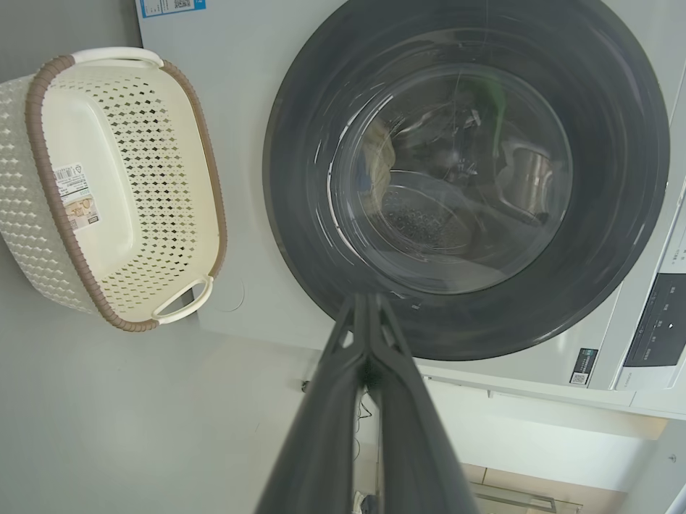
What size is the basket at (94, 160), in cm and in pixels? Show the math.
True span ≈ 28.1 cm
Edge pixels: (58, 57), (154, 327)
Span in pixels = sqrt((154 - 58)^2 + (327 - 57)^2) = 287 px
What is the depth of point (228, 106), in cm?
47.5
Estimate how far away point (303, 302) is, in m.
0.557
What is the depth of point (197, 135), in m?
0.456
